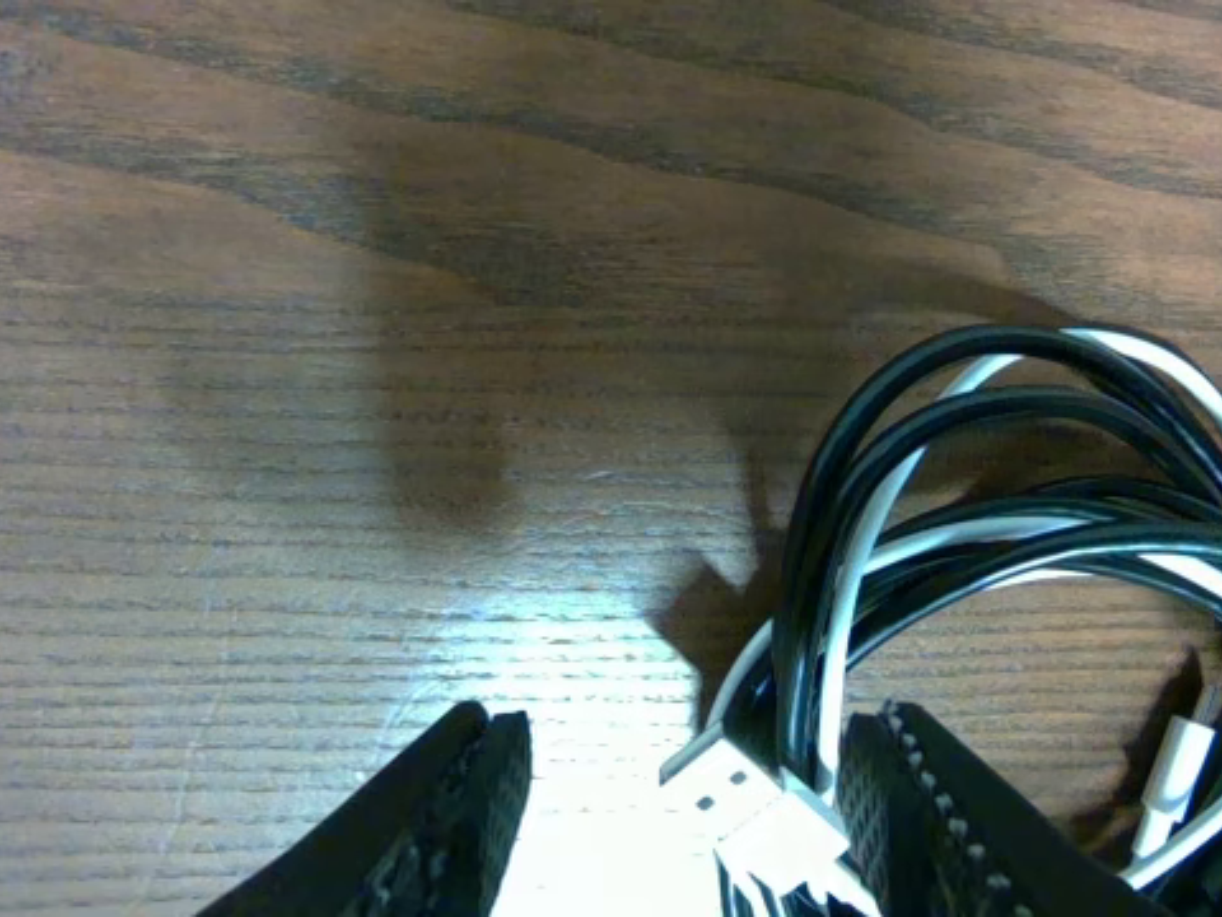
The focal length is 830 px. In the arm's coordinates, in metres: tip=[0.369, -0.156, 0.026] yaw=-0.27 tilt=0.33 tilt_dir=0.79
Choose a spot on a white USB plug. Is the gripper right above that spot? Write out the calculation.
White USB plug: pixel (731, 785)
Where the gripper would land: (646, 637)
Error right in the image ~ 0.009 m
Error up in the image ~ -0.014 m
Image right, in the arm's axes = (cos(yaw), sin(yaw)) = (cos(-0.27), sin(-0.27)) = (0.964, -0.267)
Image up, in the arm's axes = (-sin(yaw), cos(yaw)) = (0.267, 0.964)
Move = error right * image right + error up * image up = 0.009 * (0.964, -0.267) + (-0.014) * (0.267, 0.964) = (0.005, -0.016) m
New position = tip + move = (0.369, -0.156) + (0.005, -0.016) = (0.374, -0.172) m
Length of the move = sqrt(0.005**2 + (-0.016)**2) = 0.017 m
Lined up (within 0.02 m)? 0.017 < 0.02, so yes
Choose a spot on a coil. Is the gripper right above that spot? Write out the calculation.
Coil: pixel (1067, 548)
Where the gripper would land: (646, 637)
Error right in the image ~ 0.059 m
Error up in the image ~ 0.017 m
Image right, in the arm's axes = (cos(yaw), sin(yaw)) = (cos(-0.27), sin(-0.27)) = (0.964, -0.267)
Image up, in the arm's axes = (-sin(yaw), cos(yaw)) = (0.267, 0.964)
Move = error right * image right + error up * image up = 0.059 * (0.964, -0.267) + 0.017 * (0.267, 0.964) = (0.061, 0.001) m
New position = tip + move = (0.369, -0.156) + (0.061, 0.001) = (0.430, -0.155) m
Length of the move = sqrt(0.061**2 + 0.001**2) = 0.061 m
Lined up (within 0.02 m)? 0.061 >= 0.02, so no
